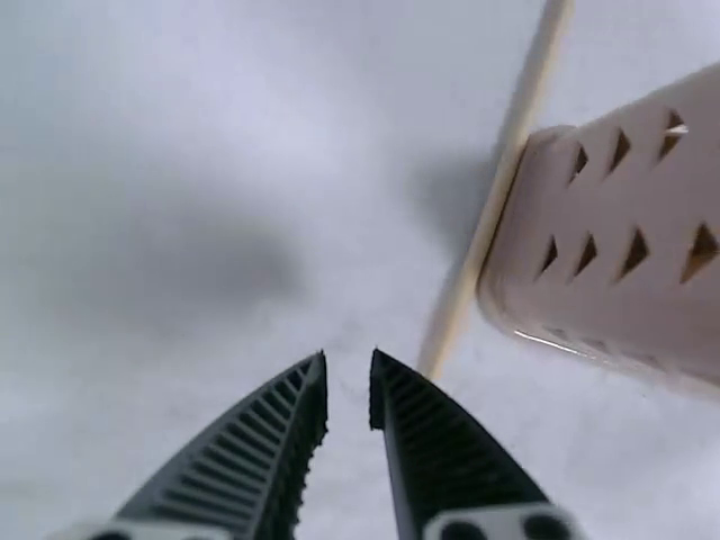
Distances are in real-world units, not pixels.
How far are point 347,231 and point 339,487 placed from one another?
0.08 m

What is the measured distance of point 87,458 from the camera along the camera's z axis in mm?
146

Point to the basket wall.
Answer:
(619, 237)

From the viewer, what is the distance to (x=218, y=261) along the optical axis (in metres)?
0.14

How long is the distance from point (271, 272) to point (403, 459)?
7.2 centimetres

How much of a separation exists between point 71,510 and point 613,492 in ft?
0.56

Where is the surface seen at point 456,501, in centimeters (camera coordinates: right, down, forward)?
(1.7, 3.8, 8.3)

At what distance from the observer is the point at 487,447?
95 millimetres

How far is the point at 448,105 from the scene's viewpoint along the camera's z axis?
0.499 ft

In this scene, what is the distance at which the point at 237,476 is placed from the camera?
3.48 inches

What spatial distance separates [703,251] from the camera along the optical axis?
0.10 metres

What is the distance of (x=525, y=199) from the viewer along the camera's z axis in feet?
0.51

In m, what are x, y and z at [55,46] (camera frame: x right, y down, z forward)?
(-0.075, -0.056, 0.132)

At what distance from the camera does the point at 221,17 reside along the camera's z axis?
0.14 meters

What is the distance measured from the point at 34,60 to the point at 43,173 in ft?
0.09
